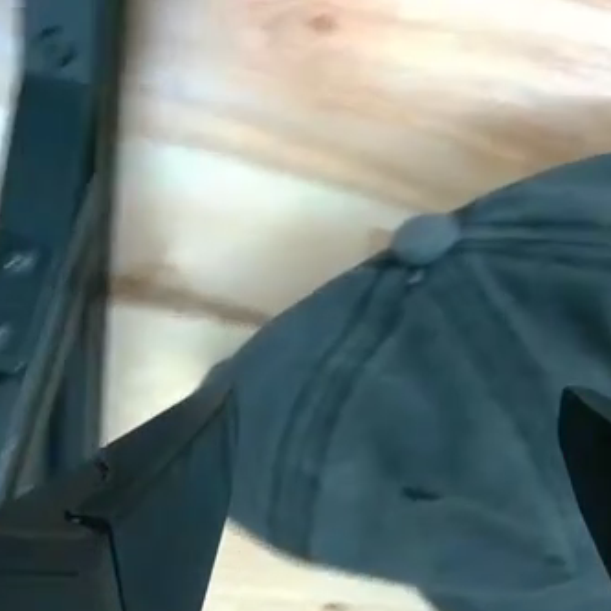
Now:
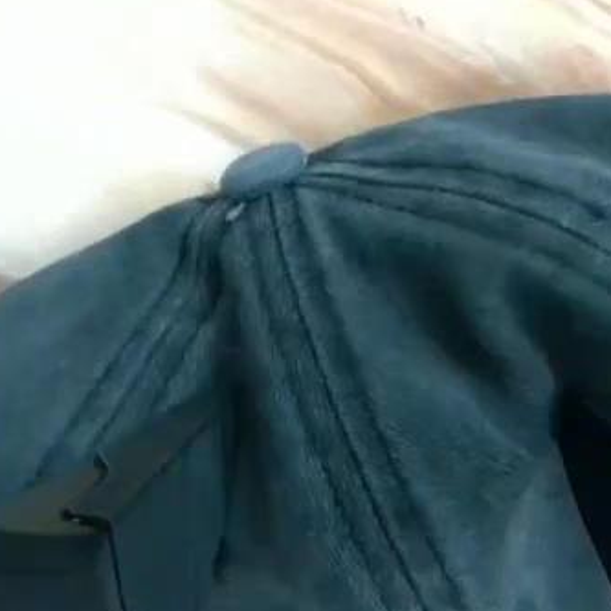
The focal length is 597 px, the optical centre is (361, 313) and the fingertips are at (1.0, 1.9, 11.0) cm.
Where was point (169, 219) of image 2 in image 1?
[349, 283]
